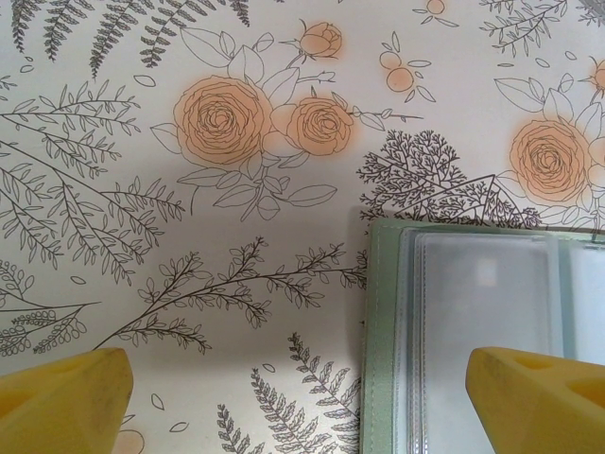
- If I drew a straight line from the point at (410, 313) to the point at (179, 295), how long would it be (centimetres)? Format: JSON
- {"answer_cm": 9.1}
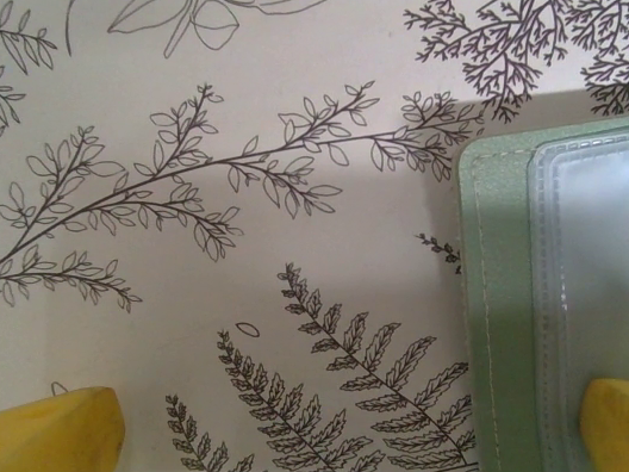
- If I drew a straight line from the point at (443, 205) to the point at (279, 171), how long would it be (centimetres)? Format: JSON
- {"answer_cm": 3.4}
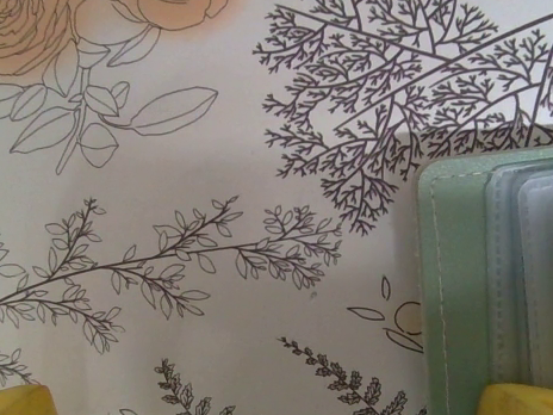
- If I drew a straight line from the point at (61, 404) to the point at (180, 404), how long would it be (centimetres)? Format: JSON
- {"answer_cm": 3.0}
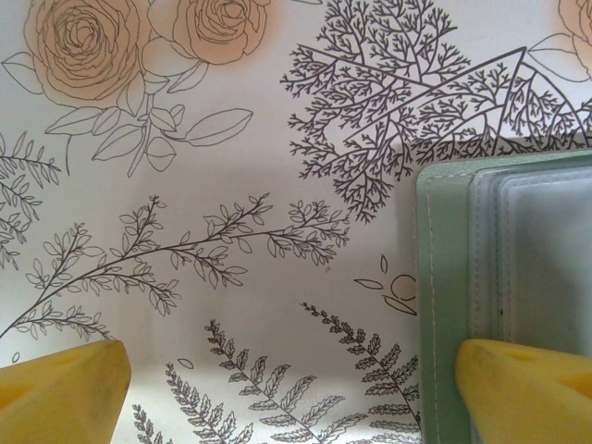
- If I drew a straight line from the point at (502, 62) to the point at (135, 36), how long would it be (centimetres)? Format: JSON
- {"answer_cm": 10.0}
